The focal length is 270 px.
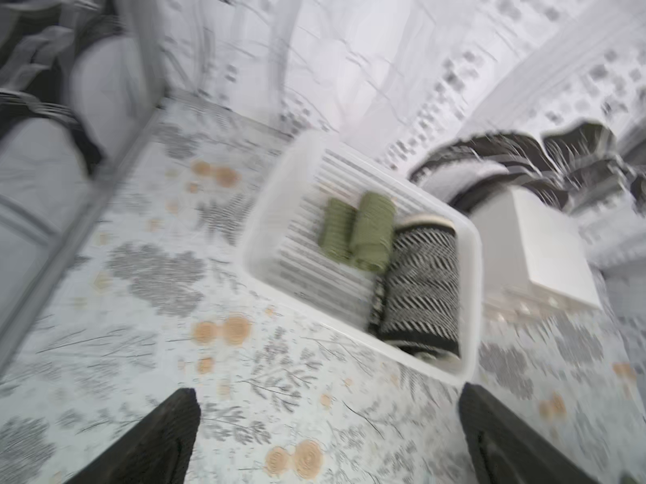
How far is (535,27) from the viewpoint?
36.8 cm

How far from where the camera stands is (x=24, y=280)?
14.26 inches

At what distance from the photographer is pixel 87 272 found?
352 mm

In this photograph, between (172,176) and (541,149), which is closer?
(172,176)

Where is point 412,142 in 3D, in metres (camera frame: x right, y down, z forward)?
(0.179, -0.186, 0.545)

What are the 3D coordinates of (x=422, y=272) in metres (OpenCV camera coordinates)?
(0.157, 0.046, 0.427)

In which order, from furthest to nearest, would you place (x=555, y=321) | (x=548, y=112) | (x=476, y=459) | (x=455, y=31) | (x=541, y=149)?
(x=555, y=321)
(x=541, y=149)
(x=548, y=112)
(x=455, y=31)
(x=476, y=459)

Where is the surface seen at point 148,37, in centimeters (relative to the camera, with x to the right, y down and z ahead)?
(-28.8, -31.7, 45.4)

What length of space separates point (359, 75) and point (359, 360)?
436 mm

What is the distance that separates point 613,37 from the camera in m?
0.362

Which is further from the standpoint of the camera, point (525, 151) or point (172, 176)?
point (525, 151)

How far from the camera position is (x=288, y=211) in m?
0.482

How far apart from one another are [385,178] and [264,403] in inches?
14.32

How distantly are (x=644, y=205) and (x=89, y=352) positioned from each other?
1.015 m

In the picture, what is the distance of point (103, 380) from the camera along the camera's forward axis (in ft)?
1.039

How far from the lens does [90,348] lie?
324mm

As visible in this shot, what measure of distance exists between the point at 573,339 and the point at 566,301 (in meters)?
0.252

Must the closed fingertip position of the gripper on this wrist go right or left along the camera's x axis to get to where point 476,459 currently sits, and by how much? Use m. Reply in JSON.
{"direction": "right", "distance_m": 0.043}

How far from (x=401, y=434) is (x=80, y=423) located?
1.325 feet

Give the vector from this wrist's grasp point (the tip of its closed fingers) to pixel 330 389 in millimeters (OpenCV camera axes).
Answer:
(10, 150, 300)

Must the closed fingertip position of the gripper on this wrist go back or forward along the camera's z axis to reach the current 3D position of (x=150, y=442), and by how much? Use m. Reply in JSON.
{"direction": "back", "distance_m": 0.026}

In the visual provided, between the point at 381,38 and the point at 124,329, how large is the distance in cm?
51.8

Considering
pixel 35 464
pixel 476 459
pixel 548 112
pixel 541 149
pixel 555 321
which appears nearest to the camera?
pixel 476 459

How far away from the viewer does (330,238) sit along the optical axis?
1.420ft

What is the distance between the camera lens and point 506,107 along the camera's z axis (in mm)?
460

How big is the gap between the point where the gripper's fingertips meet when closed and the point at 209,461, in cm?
32.5

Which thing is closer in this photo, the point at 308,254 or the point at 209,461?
the point at 209,461
